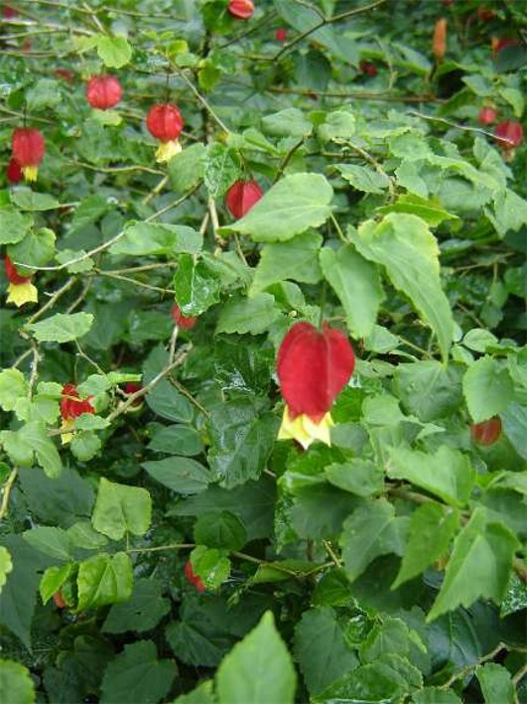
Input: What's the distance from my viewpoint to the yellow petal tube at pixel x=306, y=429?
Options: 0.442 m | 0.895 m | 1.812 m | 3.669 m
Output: 0.442 m
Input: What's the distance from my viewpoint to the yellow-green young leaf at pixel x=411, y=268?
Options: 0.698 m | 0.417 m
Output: 0.417 m
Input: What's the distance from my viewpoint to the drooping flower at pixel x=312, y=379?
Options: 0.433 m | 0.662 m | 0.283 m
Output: 0.433 m
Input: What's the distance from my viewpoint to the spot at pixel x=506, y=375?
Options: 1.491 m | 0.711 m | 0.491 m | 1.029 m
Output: 0.491 m
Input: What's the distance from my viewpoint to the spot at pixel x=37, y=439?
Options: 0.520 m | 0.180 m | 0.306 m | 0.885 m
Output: 0.520 m
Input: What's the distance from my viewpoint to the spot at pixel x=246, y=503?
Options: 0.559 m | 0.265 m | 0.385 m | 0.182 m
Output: 0.559 m
